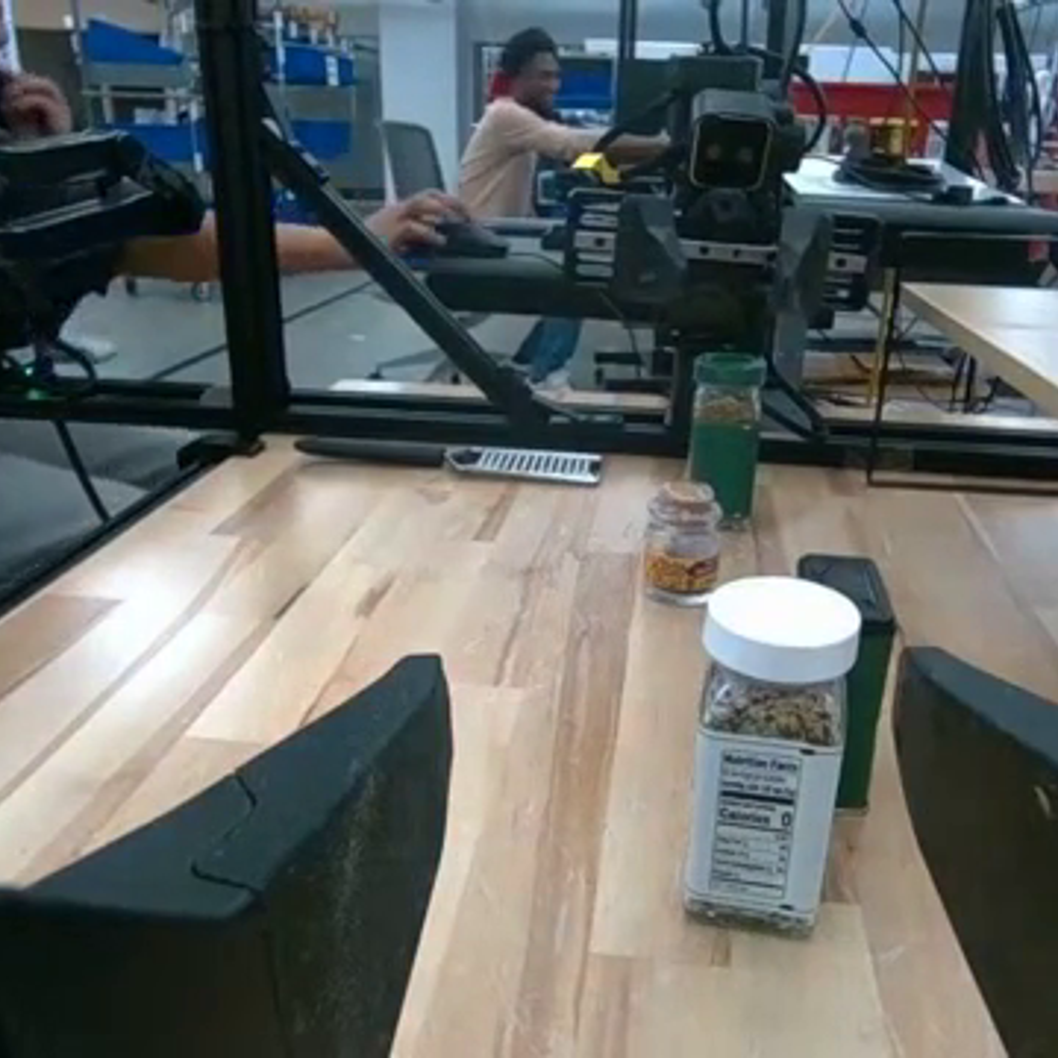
Question: If the smooth white lid is struck on the side facing toward the metal grater, which way does it get knocked from the camera's view, left or right? Return JSON.
Answer: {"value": "right"}

Question: The smooth white lid is not as close as the metal grater to which side edge of the photo, left or right? Return JSON.
Answer: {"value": "left"}

Question: If a second camera were placed far out along the first camera's view direction, facing back at it, which object would it see as closer, the smooth white lid or the green-lidded jar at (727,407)? Return JSON.
Answer: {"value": "the green-lidded jar"}

Question: Which half, top or bottom, does the green-lidded jar occupy after the frame is given a three-quarter turn clockwise? Return JSON.
Answer: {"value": "top"}

